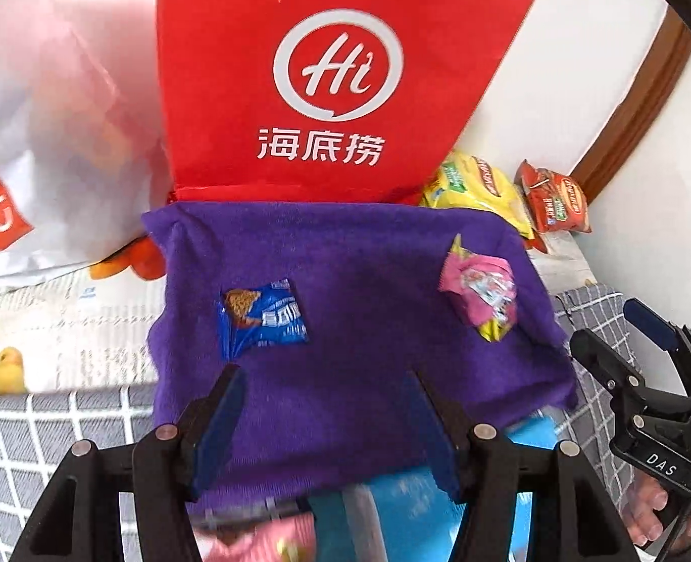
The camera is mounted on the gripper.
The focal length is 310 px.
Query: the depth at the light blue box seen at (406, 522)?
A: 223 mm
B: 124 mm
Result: B
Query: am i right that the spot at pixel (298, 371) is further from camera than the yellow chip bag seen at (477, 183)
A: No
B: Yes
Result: A
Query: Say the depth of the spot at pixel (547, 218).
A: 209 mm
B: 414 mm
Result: B
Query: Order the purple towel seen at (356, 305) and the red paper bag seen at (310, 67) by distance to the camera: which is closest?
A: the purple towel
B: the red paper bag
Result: B
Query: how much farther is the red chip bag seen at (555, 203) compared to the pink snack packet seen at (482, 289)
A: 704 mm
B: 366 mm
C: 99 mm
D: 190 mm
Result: D
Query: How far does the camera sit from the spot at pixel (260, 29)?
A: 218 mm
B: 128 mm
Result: B
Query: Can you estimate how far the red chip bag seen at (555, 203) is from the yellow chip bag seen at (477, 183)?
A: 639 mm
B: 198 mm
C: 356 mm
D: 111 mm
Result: B
